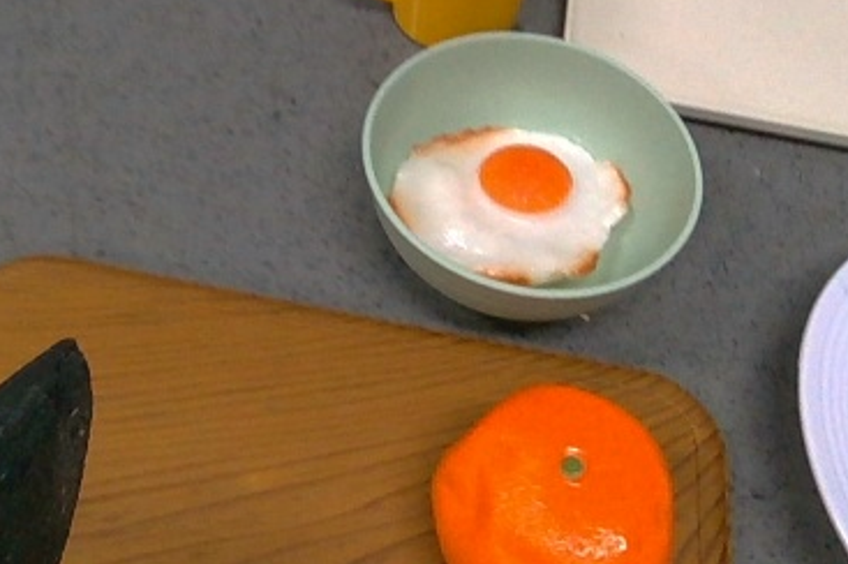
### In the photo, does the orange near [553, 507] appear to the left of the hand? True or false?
false

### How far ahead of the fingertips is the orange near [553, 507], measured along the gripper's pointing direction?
Approx. 0.108 m.

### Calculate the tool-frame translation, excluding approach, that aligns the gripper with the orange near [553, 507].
Right: 0.039 m / down: 0.140 m.

